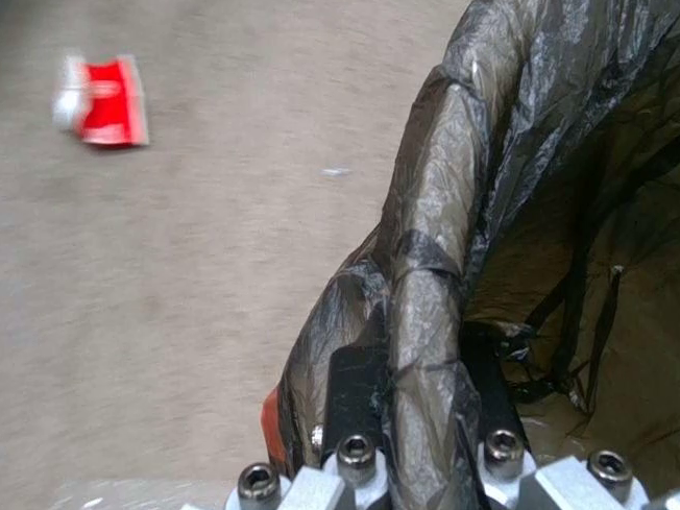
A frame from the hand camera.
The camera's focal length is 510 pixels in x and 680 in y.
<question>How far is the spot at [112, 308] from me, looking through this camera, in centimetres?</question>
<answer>It's about 50.9 cm away.</answer>
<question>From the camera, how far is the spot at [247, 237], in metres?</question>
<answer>It's 0.550 m away.</answer>
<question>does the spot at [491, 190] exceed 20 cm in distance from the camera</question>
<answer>no</answer>
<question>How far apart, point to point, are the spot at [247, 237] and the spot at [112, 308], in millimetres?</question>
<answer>Just about 143 mm.</answer>
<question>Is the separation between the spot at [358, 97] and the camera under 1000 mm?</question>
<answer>yes</answer>
